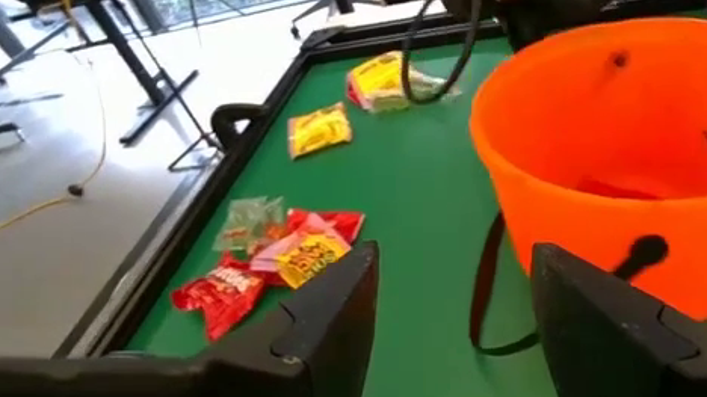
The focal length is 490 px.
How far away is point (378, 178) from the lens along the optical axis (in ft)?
1.597

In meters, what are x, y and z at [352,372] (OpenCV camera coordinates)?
(0.000, 0.029, 0.083)

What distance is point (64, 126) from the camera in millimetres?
3285

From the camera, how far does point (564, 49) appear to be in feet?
1.042

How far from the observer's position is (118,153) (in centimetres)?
277.8

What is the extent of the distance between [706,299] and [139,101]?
3387mm

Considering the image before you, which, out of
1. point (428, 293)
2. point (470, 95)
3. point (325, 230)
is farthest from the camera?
point (470, 95)

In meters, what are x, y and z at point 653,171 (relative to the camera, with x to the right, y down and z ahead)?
(0.227, -0.020, 0.347)

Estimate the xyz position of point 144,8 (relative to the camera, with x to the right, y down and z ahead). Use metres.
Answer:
(-1.576, -1.447, 3.838)

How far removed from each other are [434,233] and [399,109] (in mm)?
206

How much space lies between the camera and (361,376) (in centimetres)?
9.2

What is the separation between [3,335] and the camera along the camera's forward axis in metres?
1.942

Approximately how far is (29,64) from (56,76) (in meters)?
0.645

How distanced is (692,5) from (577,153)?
33.3 cm

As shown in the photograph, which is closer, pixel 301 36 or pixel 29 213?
pixel 29 213

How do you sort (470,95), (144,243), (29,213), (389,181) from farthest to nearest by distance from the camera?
(29,213) → (144,243) → (470,95) → (389,181)

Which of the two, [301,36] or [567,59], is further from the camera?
[301,36]

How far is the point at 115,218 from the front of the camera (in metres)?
2.293

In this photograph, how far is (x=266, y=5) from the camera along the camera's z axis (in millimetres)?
3682

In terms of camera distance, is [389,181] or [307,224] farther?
[389,181]

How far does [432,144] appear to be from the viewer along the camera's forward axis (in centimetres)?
50.0

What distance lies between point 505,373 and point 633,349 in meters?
0.260

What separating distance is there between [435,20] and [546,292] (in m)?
0.652
